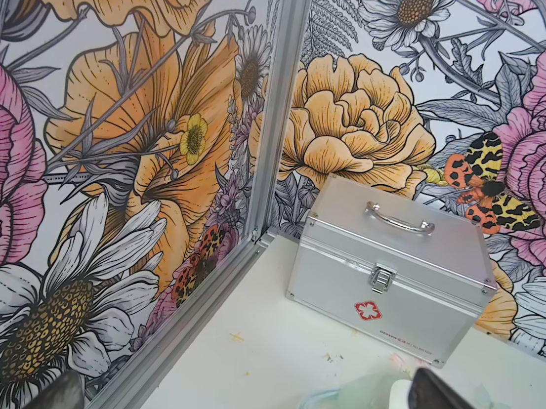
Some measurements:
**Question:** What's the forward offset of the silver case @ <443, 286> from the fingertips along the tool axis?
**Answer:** About 28.1 centimeters along the axis.

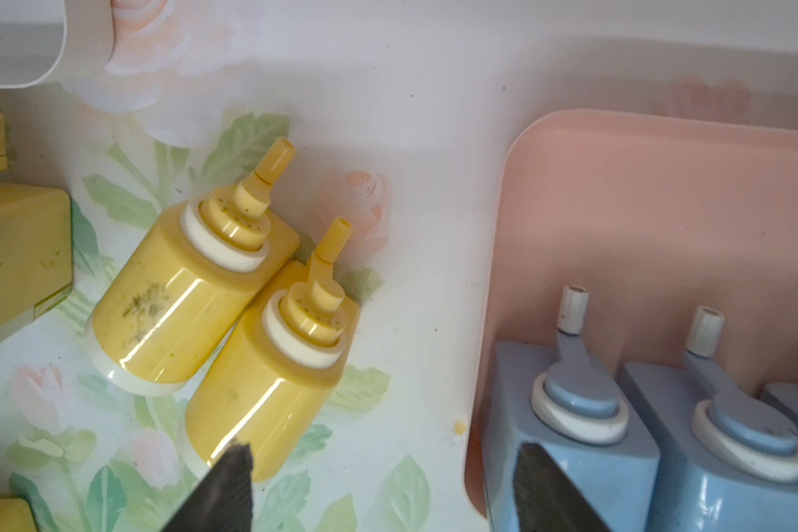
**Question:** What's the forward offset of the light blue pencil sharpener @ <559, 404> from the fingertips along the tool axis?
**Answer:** About 6.0 centimeters along the axis.

